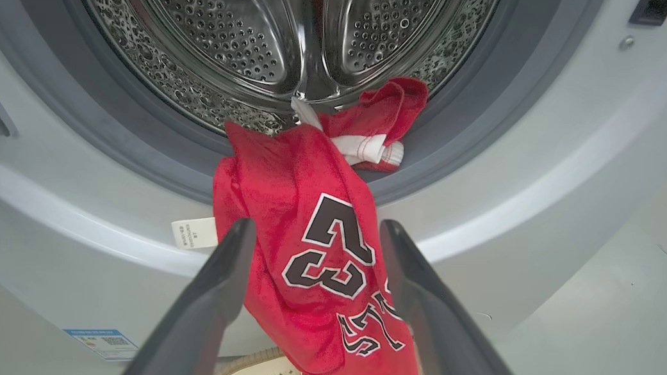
**Find the distance between pixel column 113, row 363 and the camera.**
38.3 cm

**How far from the camera would you say pixel column 327, row 14 is?**
46.0 cm

**Looking at this photo, what's the depth of pixel column 559, row 240?**
26.4 cm

**Camera distance of pixel column 57, row 9?**
17.2 cm

